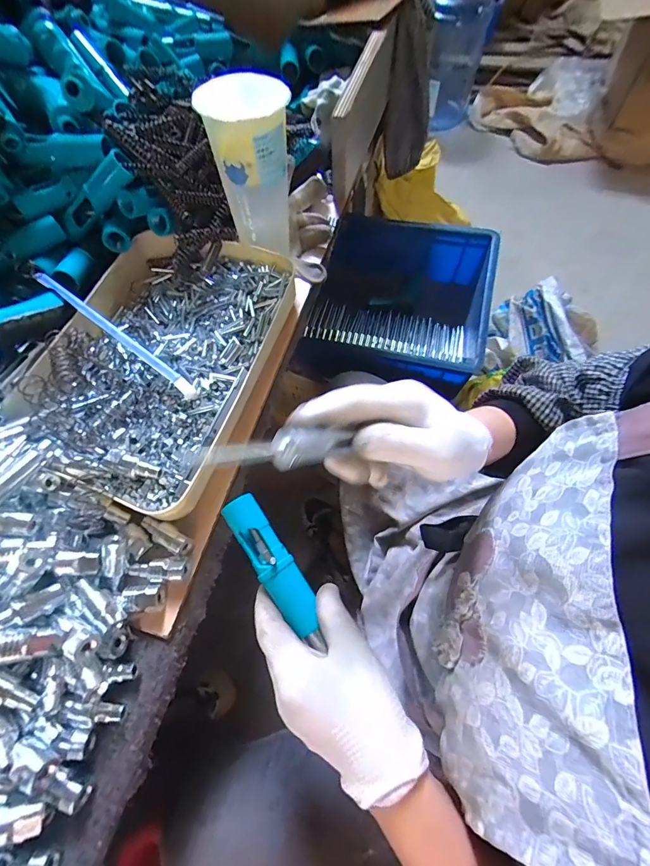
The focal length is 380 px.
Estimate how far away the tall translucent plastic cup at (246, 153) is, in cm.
40.8
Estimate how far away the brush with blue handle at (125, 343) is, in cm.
39.7
